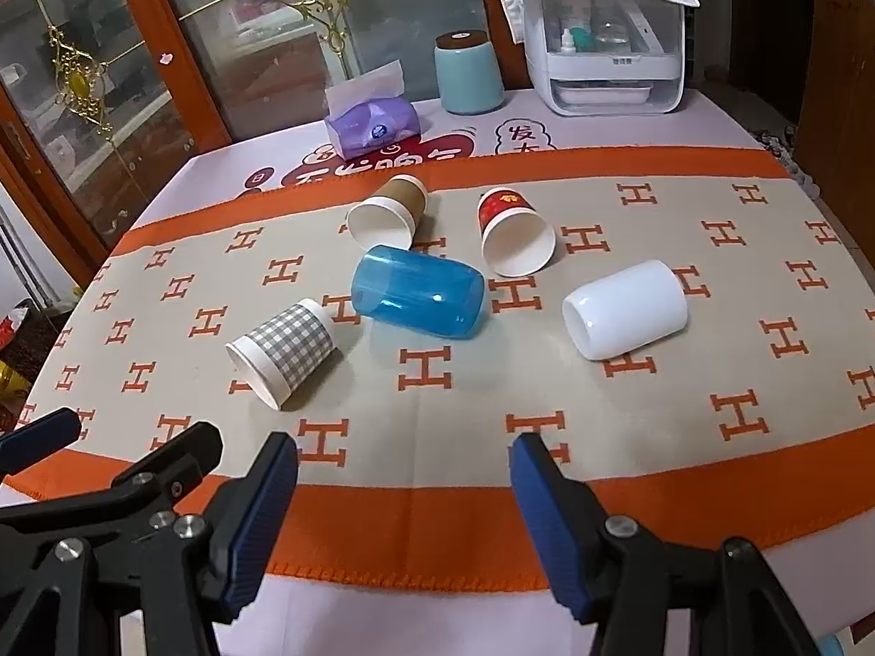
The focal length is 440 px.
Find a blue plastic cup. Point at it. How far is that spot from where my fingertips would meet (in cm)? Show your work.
Where the fingertips would meet: at (407, 446), depth: about 12.9 cm
Blue plastic cup: at (415, 291), depth: about 36.5 cm
Ahead = object depth - fingertip depth = 36.5 - 12.9 = 23.6 cm
Right of the fingertips: about 0.9 cm
Down from the fingertips: about -6.6 cm
Distance = sqrt(ahead^2 + right^2 + down^2) = sqrt(23.6^2 + 0.9^2 + (-6.6)^2) = 24.5 cm
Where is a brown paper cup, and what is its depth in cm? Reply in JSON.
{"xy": [388, 217], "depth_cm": 44.5}
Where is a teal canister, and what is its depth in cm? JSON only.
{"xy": [467, 66], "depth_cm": 60.7}
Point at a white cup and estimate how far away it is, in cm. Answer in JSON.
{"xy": [617, 313], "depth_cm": 30.3}
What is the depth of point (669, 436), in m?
0.278
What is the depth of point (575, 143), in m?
0.556
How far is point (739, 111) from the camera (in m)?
1.816
